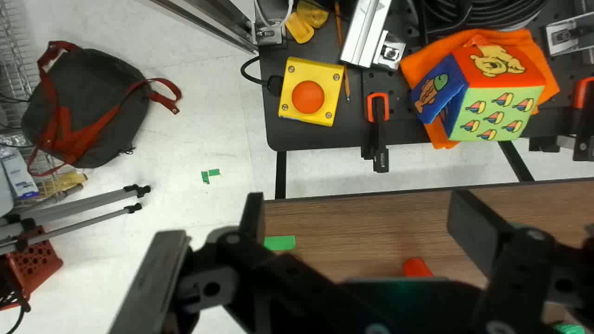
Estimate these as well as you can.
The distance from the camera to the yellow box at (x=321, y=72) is 0.421 metres.
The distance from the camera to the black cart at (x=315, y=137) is 0.509 metres.
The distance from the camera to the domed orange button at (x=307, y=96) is 0.401 metres.
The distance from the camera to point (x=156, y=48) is 1.215 metres.
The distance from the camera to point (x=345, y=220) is 0.541 metres.
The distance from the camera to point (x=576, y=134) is 0.471 metres.
